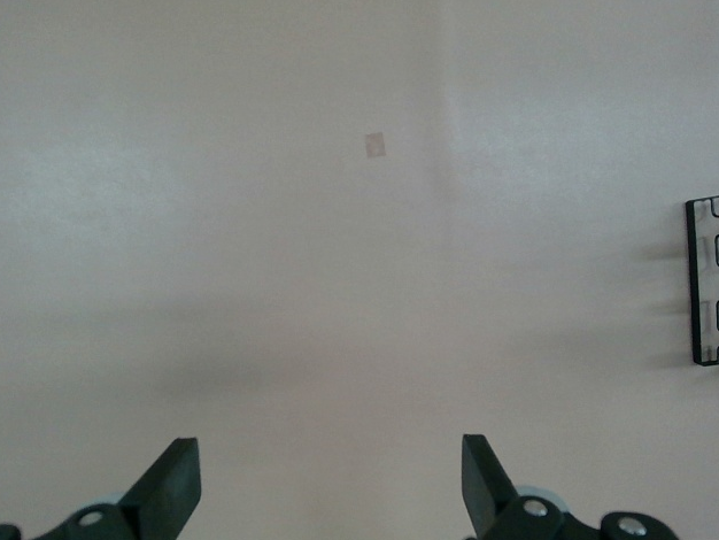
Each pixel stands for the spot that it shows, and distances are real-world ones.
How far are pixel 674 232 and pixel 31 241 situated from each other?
84.6cm

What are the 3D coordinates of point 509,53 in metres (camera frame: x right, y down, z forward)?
(0.188, -0.272, 0.559)

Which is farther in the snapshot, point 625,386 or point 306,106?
point 625,386

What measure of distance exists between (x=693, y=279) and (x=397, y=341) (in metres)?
0.406

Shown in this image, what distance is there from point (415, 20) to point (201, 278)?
1.396ft

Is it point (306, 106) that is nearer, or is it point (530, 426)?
point (306, 106)

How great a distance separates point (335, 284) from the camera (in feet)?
1.926

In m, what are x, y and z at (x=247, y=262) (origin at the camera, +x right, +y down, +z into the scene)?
(-0.146, -0.010, 0.583)

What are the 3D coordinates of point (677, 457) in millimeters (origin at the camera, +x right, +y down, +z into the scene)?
(449, 266, 619)

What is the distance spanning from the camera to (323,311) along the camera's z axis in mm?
591

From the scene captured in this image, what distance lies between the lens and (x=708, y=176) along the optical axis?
1.896 feet

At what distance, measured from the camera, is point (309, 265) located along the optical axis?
584mm

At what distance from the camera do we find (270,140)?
22.31 inches

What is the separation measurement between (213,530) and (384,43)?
69.7 cm

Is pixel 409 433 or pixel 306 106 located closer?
pixel 306 106

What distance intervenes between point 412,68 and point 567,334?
1.329 ft

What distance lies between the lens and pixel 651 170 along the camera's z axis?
22.70 inches

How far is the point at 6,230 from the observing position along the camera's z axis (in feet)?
1.884

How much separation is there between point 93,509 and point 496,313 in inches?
21.55

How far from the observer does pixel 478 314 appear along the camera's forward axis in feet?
1.948

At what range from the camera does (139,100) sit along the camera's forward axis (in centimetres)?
55.9
